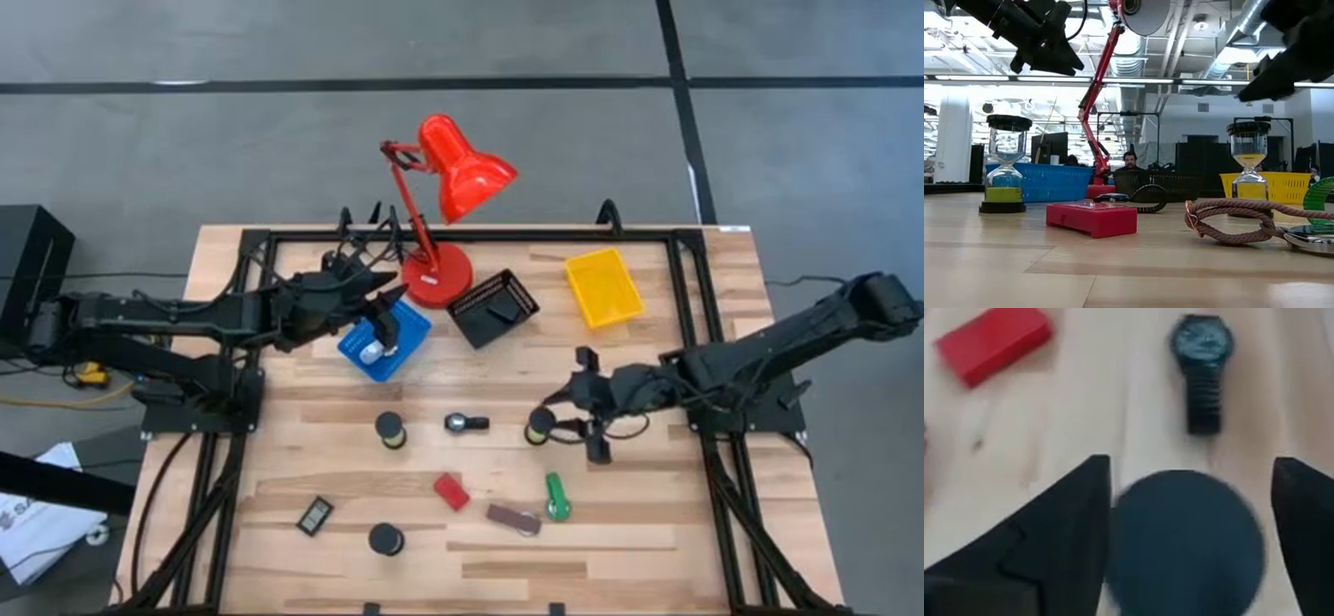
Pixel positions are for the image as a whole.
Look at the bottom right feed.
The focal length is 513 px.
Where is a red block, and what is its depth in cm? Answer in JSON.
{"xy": [994, 338], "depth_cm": 29.6}
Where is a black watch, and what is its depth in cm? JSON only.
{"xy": [1201, 363], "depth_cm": 27.8}
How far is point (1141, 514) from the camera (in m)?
0.143
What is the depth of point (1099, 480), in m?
0.092
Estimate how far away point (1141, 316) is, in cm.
32.6
